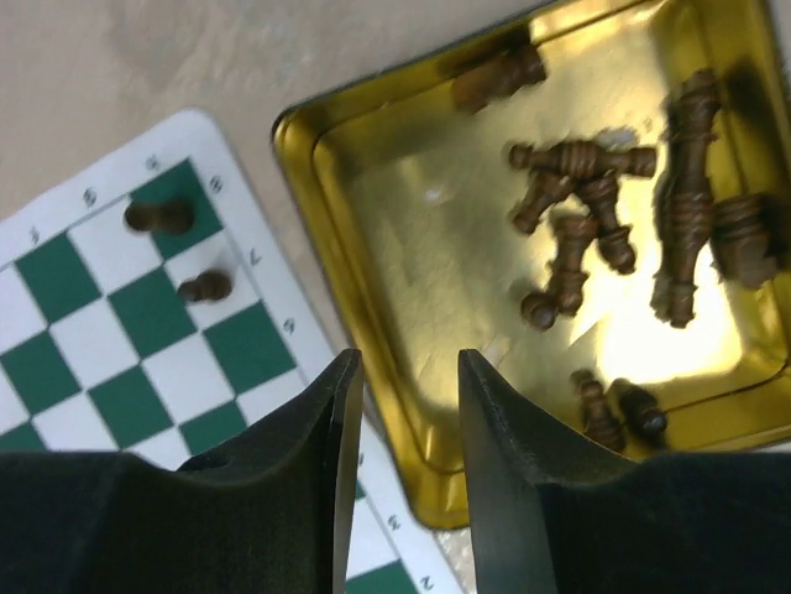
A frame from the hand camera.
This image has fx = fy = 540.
Question: Along the tool's pointing axis, how far past the tip is the small dark pawn at x=210, y=287? Measure in cm. Format: JSON
Answer: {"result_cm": 7.7}

Question: Is the gold tin at x=407, y=186 less than 20 centimetres away from the gripper tips or not? Format: JSON
Answer: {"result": true}

Question: Looking down from my wrist, is the board at x=50, y=353 off to my left? Format: JSON
Answer: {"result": true}

Question: Camera-to-board at x=50, y=353 range? Measure in cm. Format: JSON
Answer: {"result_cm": 27.4}

